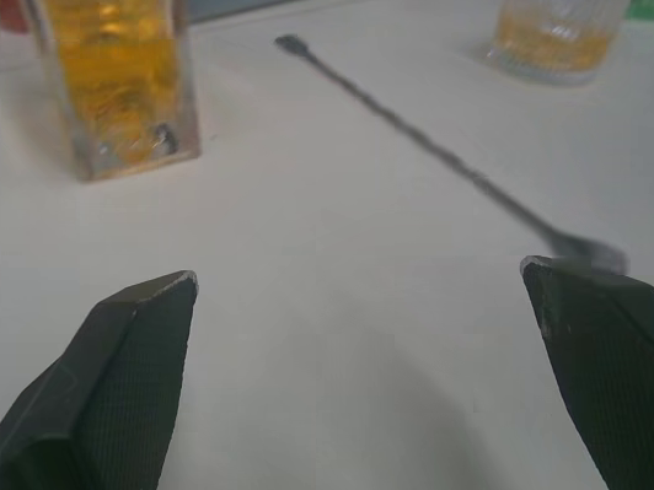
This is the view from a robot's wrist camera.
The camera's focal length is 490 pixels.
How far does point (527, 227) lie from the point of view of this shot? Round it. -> It's roughly 19 cm from the lens.
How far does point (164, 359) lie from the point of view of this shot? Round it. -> It's roughly 8 cm from the lens.
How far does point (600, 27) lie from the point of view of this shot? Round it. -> It's roughly 28 cm from the lens.
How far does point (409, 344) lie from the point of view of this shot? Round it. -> It's roughly 15 cm from the lens.
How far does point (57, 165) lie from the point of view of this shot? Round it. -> It's roughly 21 cm from the lens.
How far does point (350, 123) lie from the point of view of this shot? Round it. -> It's roughly 25 cm from the lens.
